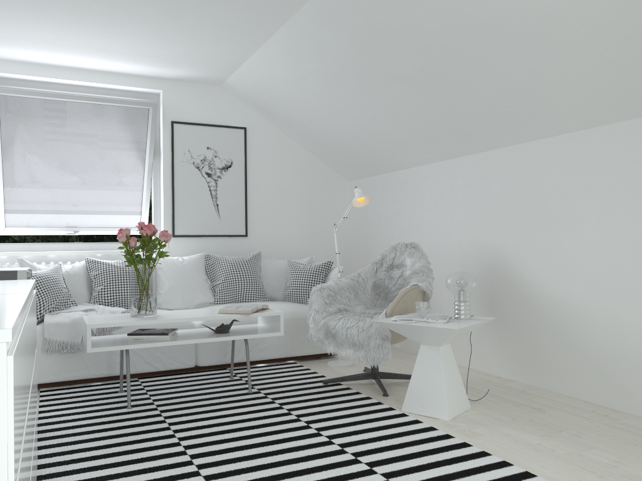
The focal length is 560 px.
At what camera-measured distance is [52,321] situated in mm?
3722

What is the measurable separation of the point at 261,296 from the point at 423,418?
218 centimetres

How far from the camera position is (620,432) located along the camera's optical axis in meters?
2.77

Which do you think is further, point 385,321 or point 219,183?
point 219,183

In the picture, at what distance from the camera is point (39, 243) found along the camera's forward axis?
4.79 meters

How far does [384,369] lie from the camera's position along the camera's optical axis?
4.21 m

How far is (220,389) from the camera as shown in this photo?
3.68 meters

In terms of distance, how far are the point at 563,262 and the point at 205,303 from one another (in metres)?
2.77

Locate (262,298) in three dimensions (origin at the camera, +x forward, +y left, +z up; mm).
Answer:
(4869, 513, -508)

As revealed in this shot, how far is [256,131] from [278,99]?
61 centimetres

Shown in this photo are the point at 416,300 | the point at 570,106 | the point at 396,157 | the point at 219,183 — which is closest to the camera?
the point at 570,106

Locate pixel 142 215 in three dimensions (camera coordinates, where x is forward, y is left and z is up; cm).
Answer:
(543, 174, 25)

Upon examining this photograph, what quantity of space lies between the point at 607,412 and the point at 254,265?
9.67 feet

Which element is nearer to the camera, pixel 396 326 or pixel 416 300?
pixel 396 326

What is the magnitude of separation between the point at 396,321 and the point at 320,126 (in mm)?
2491

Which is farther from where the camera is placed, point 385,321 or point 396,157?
point 396,157

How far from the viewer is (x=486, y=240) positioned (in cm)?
408

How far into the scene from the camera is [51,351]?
3.67m

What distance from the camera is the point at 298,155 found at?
569 centimetres

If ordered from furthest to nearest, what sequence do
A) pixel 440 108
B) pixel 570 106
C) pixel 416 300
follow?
pixel 440 108 > pixel 416 300 > pixel 570 106

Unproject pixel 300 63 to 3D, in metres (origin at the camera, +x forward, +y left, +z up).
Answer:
(4.23, 0.15, 1.35)

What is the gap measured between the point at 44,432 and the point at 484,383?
2.69 metres

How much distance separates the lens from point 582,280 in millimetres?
3339
